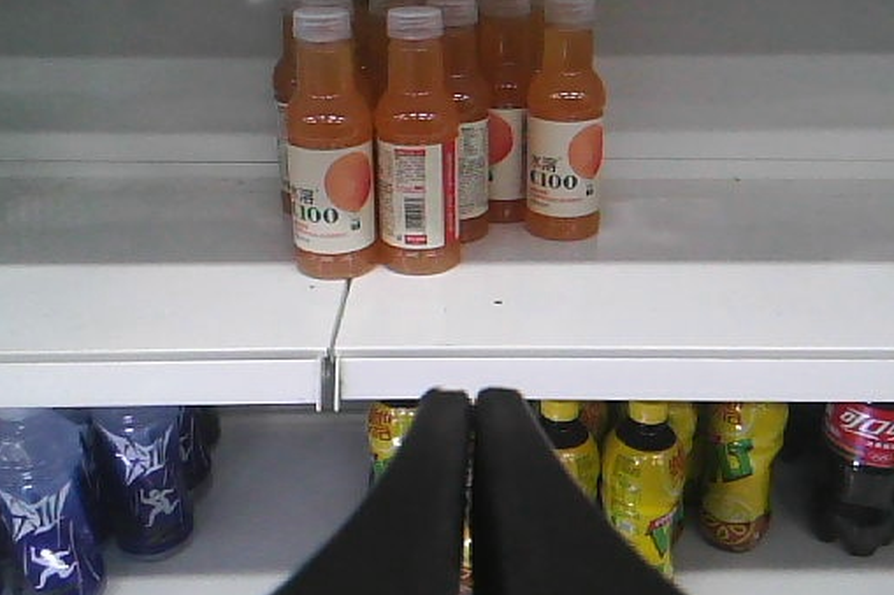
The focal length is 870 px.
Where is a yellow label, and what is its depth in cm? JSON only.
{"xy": [643, 481], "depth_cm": 69.0}
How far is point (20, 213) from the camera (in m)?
0.788
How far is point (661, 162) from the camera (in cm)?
88.4
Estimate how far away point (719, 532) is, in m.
0.808
